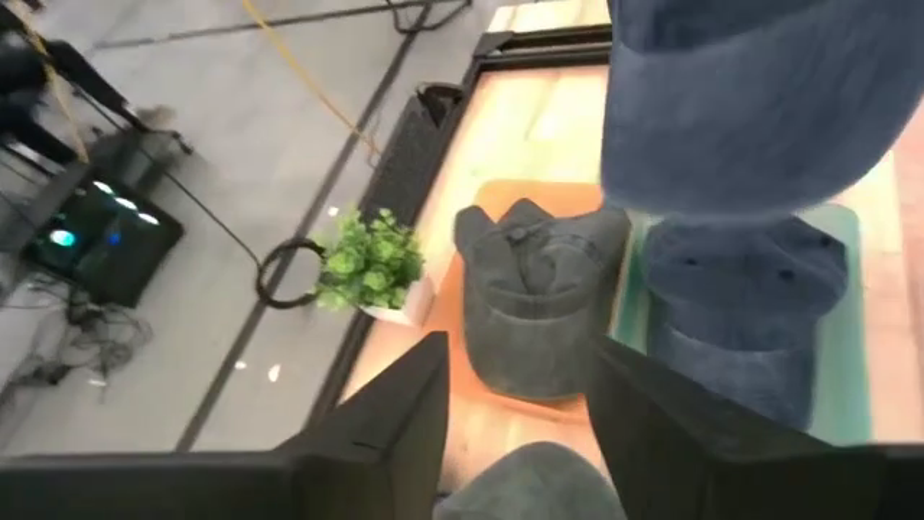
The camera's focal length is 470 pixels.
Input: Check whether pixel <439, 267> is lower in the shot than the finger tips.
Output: no
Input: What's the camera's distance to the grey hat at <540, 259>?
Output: 19.3 inches
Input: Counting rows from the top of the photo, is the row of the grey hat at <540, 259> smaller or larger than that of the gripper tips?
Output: smaller
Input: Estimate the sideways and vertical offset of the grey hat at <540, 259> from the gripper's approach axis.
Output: 2.6 inches right / 4.2 inches down
